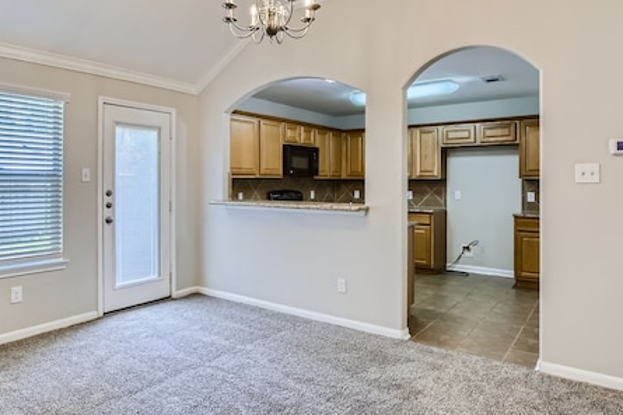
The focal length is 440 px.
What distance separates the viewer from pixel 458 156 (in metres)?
6.83

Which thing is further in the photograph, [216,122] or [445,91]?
[445,91]

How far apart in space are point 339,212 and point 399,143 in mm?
776

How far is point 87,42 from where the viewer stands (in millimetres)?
3609

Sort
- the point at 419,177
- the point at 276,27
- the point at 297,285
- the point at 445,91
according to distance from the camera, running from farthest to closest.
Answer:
the point at 419,177 → the point at 445,91 → the point at 297,285 → the point at 276,27

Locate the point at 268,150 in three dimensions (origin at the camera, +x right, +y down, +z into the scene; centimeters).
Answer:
(-60, -77, 588)

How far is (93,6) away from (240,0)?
1.26 metres

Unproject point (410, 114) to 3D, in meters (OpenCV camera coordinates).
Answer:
(1.55, -1.49, 7.15)

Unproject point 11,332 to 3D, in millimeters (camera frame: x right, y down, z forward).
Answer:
(-2440, 1021, 3392)

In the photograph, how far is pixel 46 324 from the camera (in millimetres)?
3637

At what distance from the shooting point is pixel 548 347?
10.4 feet

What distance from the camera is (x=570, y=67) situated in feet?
9.85

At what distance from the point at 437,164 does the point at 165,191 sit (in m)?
4.02

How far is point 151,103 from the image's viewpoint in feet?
14.5

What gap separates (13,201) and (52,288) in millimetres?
831

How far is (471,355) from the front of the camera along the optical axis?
11.3ft

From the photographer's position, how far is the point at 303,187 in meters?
7.20

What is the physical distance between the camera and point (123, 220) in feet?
13.9

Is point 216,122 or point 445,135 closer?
point 216,122

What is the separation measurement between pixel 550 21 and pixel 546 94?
47 centimetres

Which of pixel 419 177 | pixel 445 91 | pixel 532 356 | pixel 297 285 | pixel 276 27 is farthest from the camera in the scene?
pixel 419 177

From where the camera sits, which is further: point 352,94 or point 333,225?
point 352,94

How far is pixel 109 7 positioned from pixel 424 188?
5264mm
